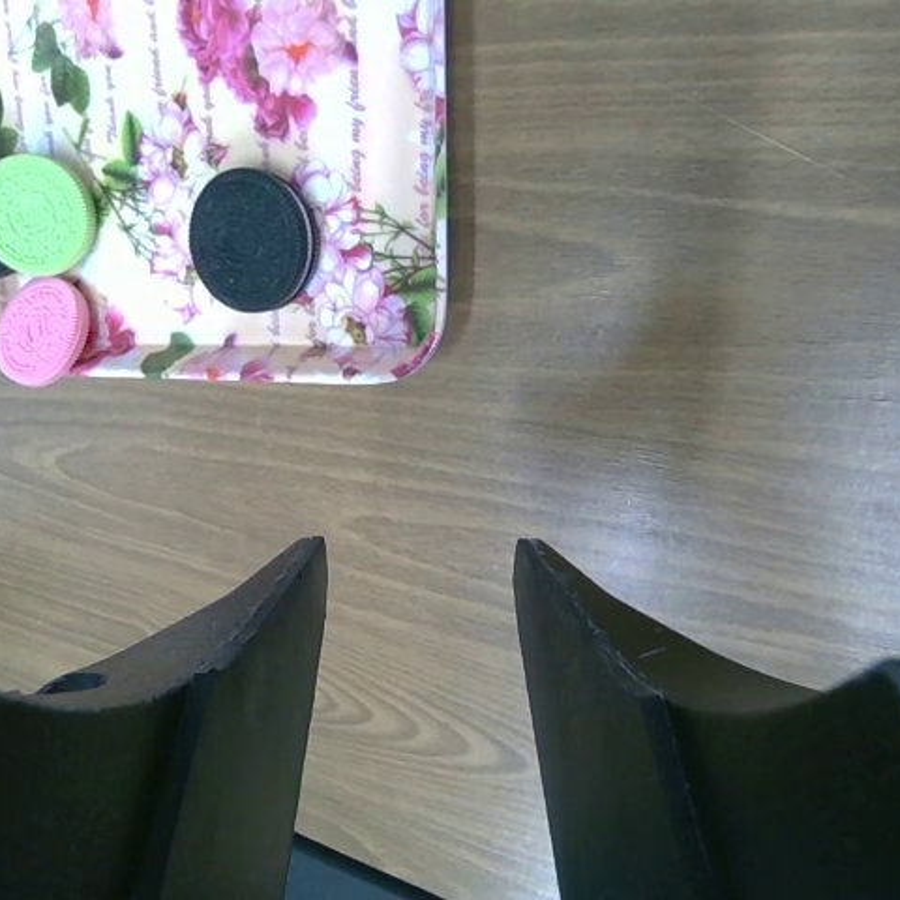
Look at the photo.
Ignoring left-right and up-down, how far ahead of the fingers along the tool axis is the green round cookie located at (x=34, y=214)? 161 millimetres.
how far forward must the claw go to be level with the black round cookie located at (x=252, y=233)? 124 millimetres.
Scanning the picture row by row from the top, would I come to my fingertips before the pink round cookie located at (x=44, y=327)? No.
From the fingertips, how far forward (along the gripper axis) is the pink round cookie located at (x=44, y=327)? 138 millimetres.
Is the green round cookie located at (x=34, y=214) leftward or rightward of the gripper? Left.
